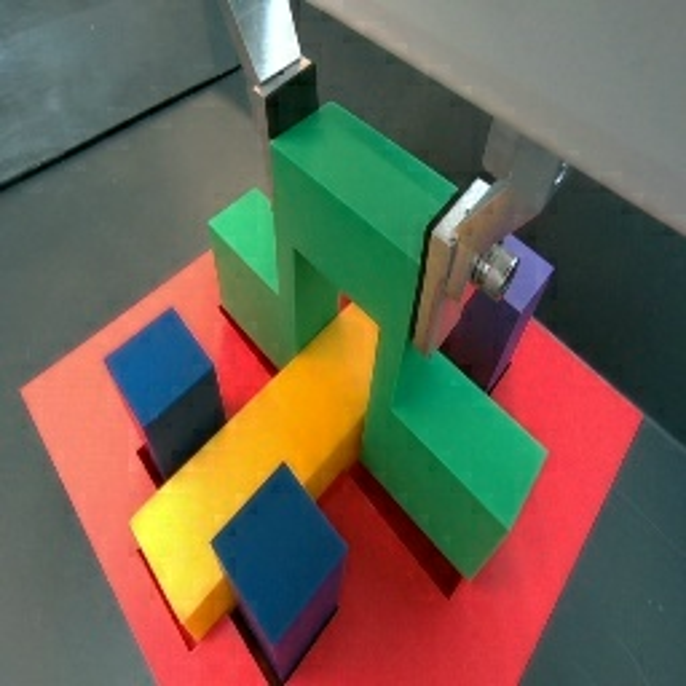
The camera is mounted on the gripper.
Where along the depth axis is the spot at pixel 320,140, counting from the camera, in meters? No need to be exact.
0.14 meters
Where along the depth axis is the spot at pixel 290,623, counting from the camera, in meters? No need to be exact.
0.12 meters
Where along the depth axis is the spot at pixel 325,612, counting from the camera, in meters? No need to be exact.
0.15 meters
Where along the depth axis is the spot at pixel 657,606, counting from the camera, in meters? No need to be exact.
0.23 meters
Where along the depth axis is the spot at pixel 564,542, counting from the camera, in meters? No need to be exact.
0.19 meters
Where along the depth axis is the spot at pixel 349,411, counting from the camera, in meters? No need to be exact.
0.18 meters
